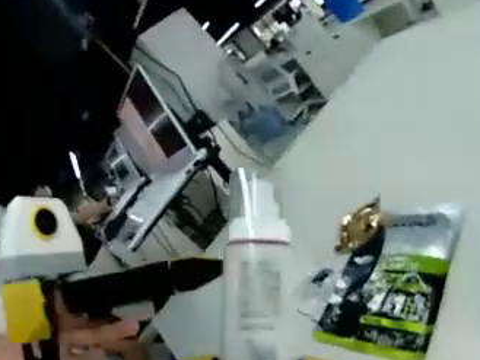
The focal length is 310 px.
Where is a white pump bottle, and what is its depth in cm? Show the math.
Position in the image: (256, 299)
Endpoints: (224, 311), (288, 310)
Apparent span = √((288 − 224)² + (311 − 310)²) = 64 px
Physical span ≈ 2.3 cm
Distance = focal length × physical span / apparent span = 310 × 2.3 / 64 = 11.1 cm
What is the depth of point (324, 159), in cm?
53.2
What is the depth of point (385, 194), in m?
0.343
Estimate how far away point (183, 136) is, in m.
0.607
